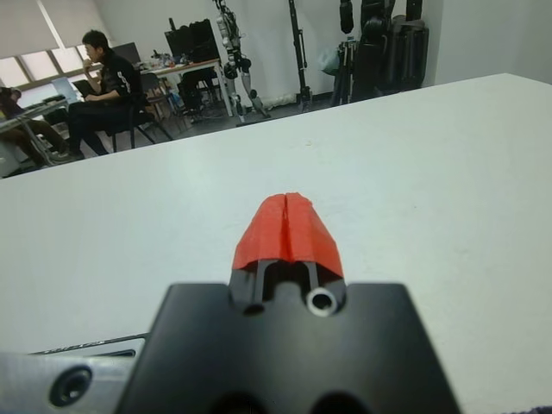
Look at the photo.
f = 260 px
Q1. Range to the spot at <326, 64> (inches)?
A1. 90.0 in

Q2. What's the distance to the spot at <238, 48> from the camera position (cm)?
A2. 257.1 cm

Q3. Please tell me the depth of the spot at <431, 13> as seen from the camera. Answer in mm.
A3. 1895 mm

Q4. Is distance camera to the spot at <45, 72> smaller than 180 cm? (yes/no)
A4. no

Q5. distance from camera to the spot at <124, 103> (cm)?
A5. 220.4 cm

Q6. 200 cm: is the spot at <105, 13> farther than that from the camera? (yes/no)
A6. yes

